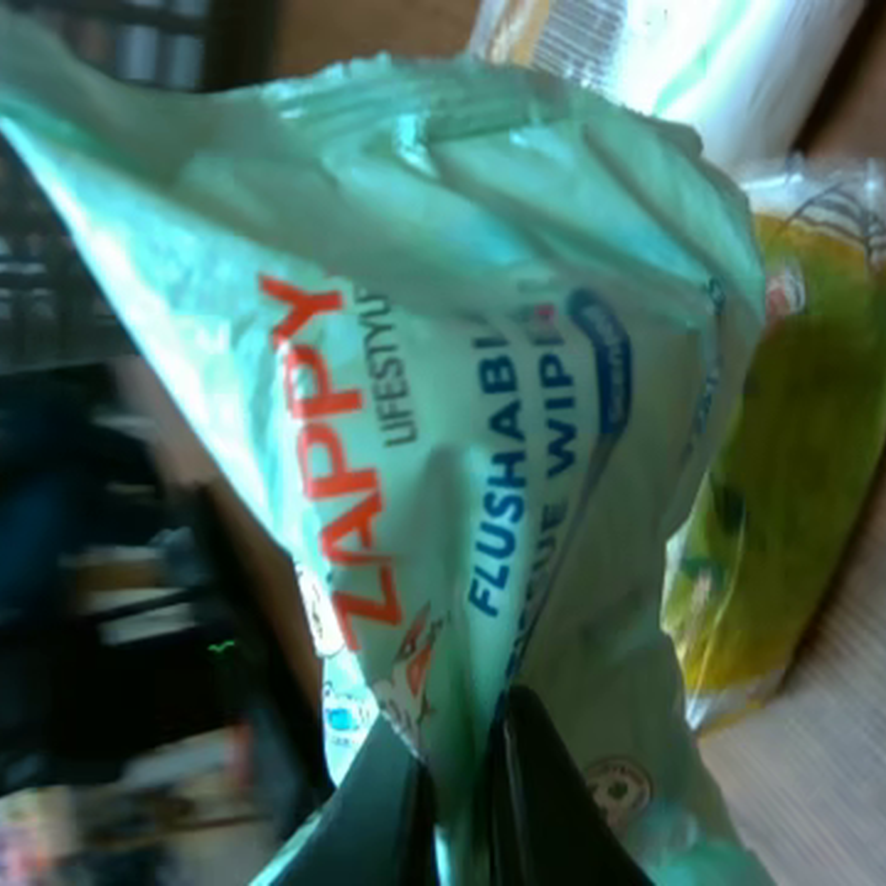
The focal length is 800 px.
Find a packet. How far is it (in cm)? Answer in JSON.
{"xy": [867, 249], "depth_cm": 15.8}
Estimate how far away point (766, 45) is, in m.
0.166
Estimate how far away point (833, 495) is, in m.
0.176
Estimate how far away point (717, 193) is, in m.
0.100
